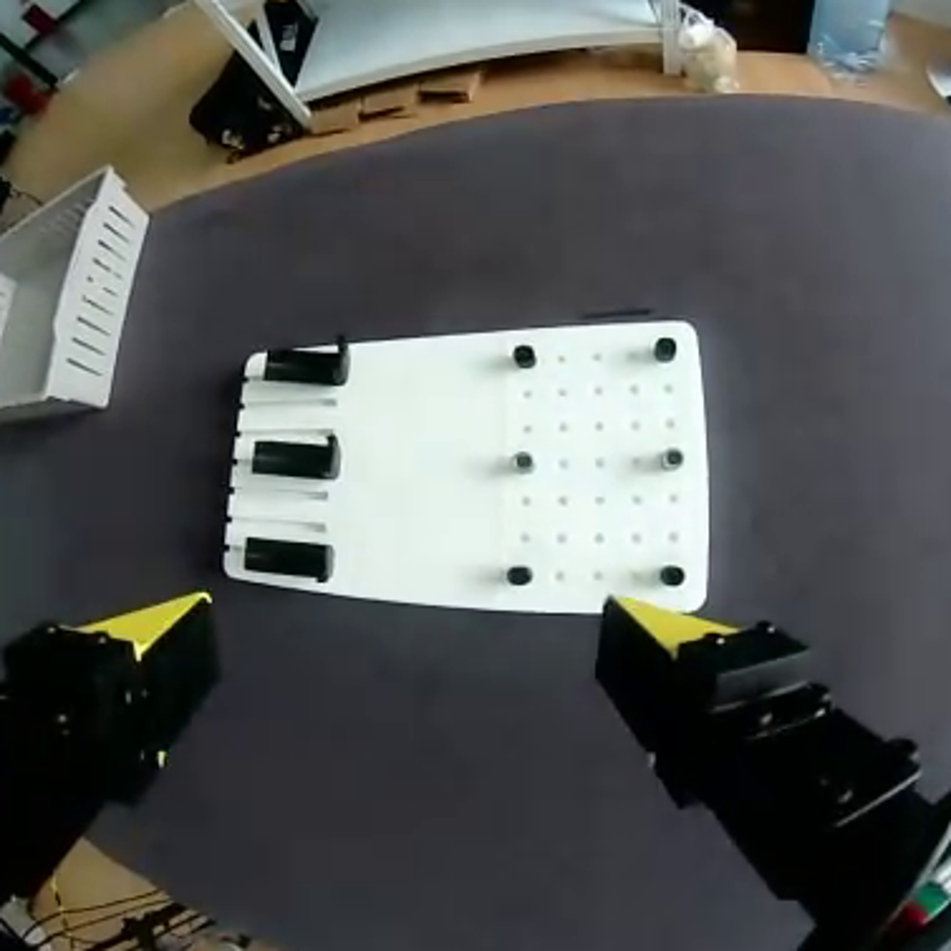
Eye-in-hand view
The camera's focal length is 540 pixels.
Prompt: how wide the board is in metres? Number only.
Response: 0.158

Prompt: Find the depth of the box. [metres] Number only.
Response: 0.376

Prompt: Between the box @ (64, 301) and the board @ (594, 465), what's the distance in metres? Number only.
Response: 0.431

